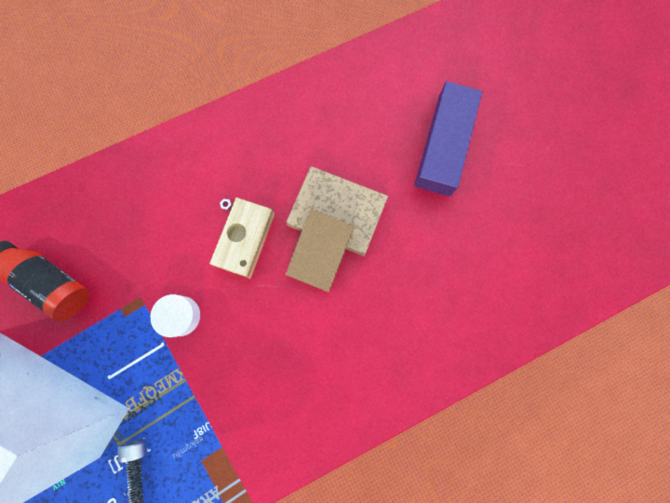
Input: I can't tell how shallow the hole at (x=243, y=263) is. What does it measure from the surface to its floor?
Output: ~0.008 m
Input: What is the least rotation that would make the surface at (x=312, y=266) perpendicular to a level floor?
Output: ~74 deg
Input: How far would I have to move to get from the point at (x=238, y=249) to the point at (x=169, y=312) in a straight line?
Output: ~0.111 m
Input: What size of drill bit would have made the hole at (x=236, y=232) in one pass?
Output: ~0.025 m
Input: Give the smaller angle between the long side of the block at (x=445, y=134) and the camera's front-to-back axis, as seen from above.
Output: ~13 deg
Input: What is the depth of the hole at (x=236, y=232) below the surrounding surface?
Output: ~0.016 m
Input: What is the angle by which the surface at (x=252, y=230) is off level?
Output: ~0 deg
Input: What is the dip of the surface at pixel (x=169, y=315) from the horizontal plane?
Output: ~0 deg
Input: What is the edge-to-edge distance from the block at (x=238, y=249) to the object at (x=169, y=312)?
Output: ~0.051 m
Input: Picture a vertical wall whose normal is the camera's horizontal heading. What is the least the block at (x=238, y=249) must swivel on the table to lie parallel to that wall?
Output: ~71 deg
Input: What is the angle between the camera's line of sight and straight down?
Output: ~10 deg
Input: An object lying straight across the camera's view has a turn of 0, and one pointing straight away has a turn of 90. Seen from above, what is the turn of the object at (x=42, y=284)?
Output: ~34 deg
